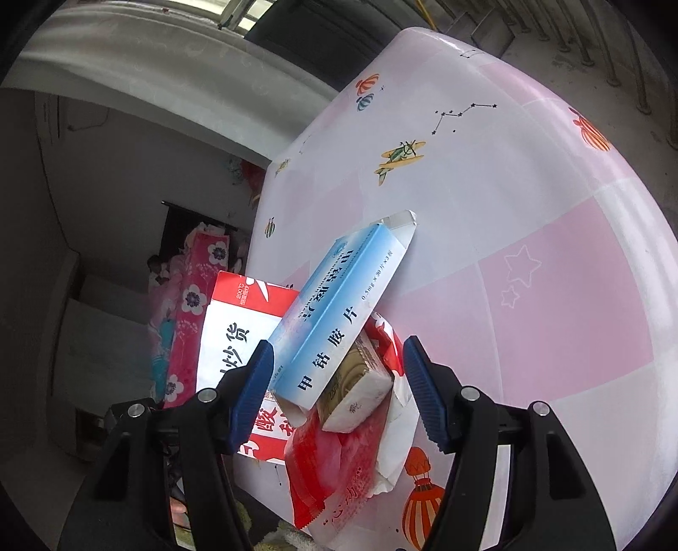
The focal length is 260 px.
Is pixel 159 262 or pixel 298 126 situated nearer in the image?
pixel 298 126

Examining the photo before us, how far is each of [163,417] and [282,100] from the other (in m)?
0.97

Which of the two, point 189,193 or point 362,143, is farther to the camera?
point 189,193

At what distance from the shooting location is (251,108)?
746 millimetres

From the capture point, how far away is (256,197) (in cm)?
124.1

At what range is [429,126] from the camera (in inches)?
8.76

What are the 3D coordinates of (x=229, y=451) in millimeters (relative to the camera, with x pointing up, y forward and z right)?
(-51, 60, -32)

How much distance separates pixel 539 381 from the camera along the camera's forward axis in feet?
0.32

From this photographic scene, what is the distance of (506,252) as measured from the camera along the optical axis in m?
0.14

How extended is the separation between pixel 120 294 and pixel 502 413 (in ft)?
14.47

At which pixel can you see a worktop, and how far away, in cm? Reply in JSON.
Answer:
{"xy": [530, 254], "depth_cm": 12.3}

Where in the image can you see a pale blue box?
(339, 314)

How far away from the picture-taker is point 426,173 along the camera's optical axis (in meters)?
0.21

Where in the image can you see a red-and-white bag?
(237,335)

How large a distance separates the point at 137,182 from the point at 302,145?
2.03 meters

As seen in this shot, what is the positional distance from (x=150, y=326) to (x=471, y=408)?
2855mm

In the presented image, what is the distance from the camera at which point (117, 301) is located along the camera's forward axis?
9.441 ft

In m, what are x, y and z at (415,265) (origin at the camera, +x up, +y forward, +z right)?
(0.011, 0.197, 0.062)

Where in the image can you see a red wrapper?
(334, 462)

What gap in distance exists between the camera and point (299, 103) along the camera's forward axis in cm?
76.5

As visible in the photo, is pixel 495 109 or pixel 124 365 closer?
pixel 495 109
